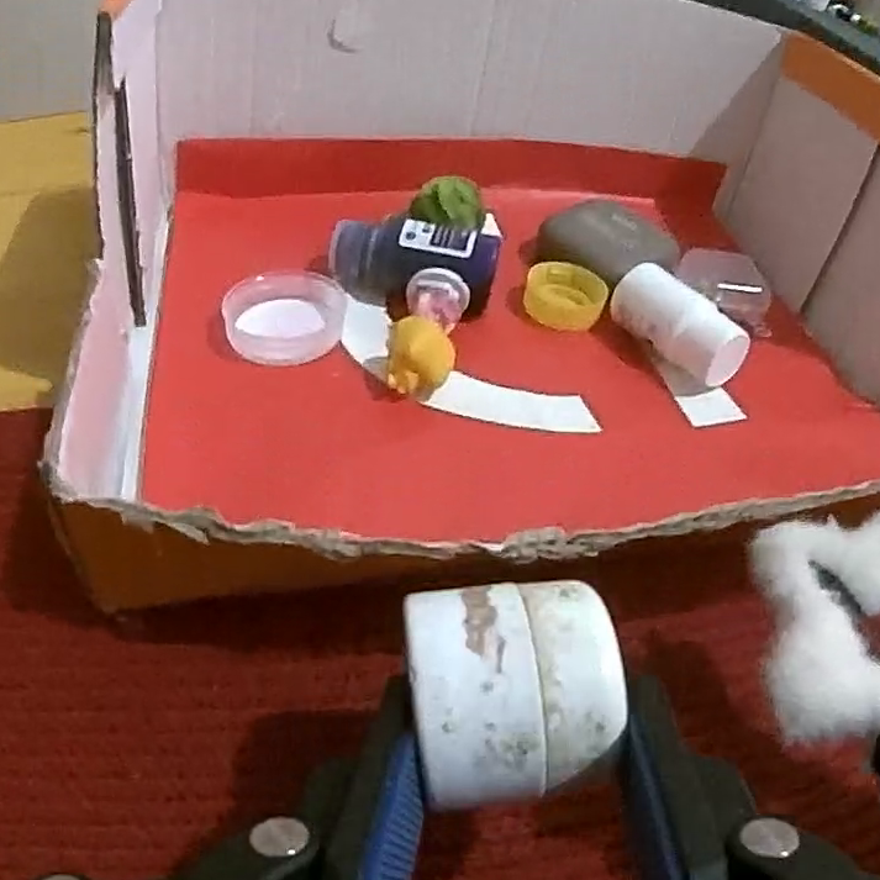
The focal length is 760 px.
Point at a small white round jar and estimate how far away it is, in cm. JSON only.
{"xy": [512, 693], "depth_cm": 10.1}
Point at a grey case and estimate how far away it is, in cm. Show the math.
Position in the image: (605, 238)
Opposite edges: (545, 217), (673, 267)
Size in the image = √((673 − 545)² + (267 − 217)²) = 137 px
Real size ≈ 5.4 cm
Depth = focal length × real size / size in the image = 760 × 5.4 / 137 = 30.0 cm
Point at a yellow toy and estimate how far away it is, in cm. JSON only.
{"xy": [420, 356], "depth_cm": 21.7}
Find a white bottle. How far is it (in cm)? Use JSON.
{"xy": [683, 325], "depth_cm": 24.5}
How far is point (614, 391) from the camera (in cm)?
24.9
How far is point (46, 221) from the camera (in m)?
0.269
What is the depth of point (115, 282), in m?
0.197
